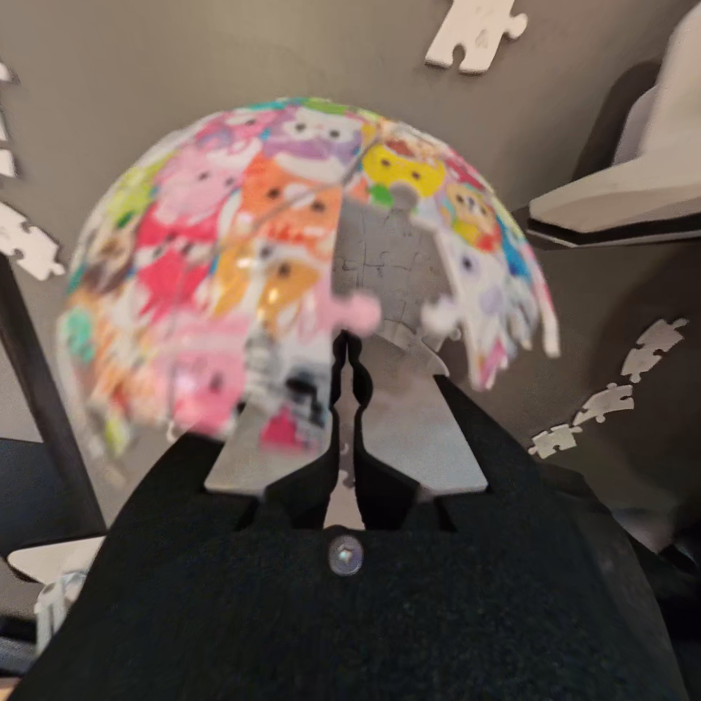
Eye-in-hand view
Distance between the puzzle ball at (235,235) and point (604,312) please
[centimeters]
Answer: about 21.3 centimeters
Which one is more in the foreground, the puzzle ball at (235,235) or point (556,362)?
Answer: the puzzle ball at (235,235)
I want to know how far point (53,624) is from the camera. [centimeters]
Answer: about 26.7 centimeters
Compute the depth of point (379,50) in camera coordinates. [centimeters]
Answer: about 11.5 centimeters
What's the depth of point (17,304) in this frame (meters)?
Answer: about 0.168 meters
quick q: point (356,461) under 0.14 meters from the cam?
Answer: yes
